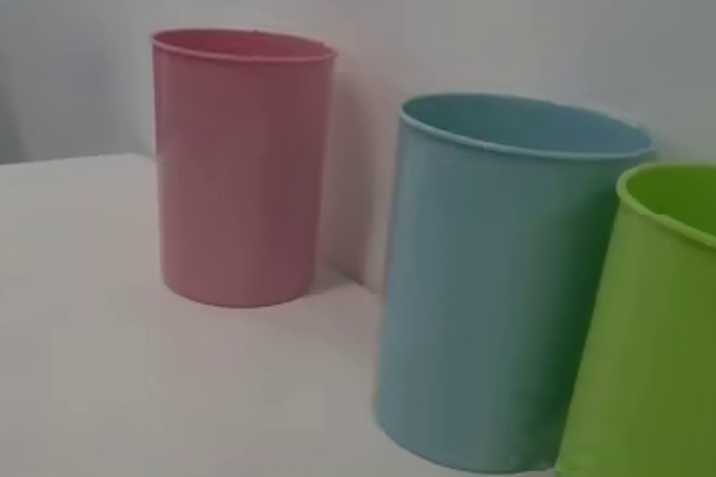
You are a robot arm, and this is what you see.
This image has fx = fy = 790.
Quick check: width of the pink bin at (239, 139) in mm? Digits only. 142
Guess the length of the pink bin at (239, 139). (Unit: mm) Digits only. 267
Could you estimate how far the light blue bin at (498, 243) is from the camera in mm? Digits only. 455
